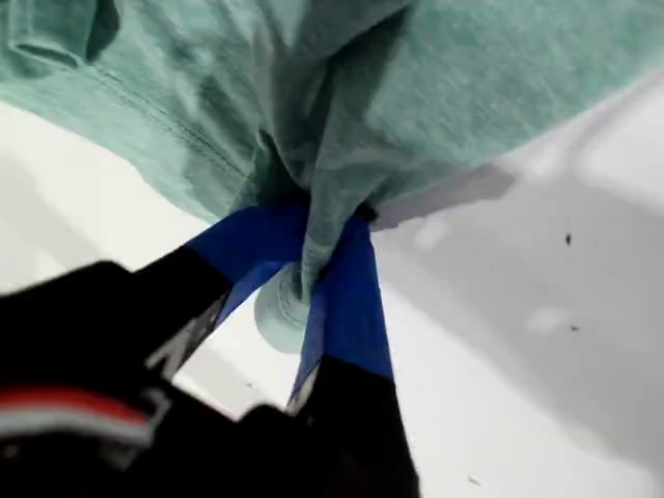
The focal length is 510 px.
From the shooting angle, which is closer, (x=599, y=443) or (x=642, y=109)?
(x=642, y=109)

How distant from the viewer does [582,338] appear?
12.1cm

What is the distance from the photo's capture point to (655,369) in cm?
11.9

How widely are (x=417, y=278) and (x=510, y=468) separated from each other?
7.9 centimetres

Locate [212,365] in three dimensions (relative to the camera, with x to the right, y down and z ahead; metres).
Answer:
(-0.049, 0.048, 0.212)

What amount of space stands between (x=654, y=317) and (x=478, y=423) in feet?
0.214

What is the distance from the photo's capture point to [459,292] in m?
0.128

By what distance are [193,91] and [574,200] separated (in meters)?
0.090

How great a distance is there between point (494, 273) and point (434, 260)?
0.58 inches

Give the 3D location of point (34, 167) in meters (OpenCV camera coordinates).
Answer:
(-0.105, -0.029, 0.184)

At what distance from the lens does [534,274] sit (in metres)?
0.116

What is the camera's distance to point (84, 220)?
0.629ft

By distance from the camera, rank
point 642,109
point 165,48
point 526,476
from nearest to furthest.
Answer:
point 642,109
point 165,48
point 526,476

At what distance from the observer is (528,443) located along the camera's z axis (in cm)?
15.3

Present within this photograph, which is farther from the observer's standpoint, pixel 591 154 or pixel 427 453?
pixel 427 453

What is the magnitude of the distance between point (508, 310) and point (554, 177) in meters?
0.037

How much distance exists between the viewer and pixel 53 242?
0.210m

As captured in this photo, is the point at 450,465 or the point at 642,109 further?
the point at 450,465

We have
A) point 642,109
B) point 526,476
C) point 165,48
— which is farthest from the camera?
point 526,476

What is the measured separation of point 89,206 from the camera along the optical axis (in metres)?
0.186

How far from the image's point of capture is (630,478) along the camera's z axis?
0.479 feet

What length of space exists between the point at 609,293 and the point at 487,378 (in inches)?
1.74

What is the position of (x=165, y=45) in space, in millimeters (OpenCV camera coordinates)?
(-39, -48, 121)
